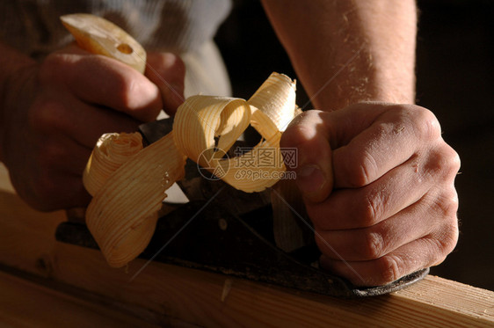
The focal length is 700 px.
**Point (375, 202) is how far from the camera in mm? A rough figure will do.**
Its depth is about 355 mm.

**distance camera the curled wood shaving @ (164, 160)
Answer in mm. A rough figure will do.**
Maybe 402 mm.

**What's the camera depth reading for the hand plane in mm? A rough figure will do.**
It's roughly 402 mm from the lens.

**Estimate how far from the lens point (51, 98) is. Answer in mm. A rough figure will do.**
Roughly 458 mm.

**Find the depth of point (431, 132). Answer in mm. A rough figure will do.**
Around 369 mm.

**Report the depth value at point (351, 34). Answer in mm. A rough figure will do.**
Somewhere near 530 mm.

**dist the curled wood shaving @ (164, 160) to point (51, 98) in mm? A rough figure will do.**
Looks like 106 mm.

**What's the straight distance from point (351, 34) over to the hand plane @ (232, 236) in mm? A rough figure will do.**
About 208 mm.

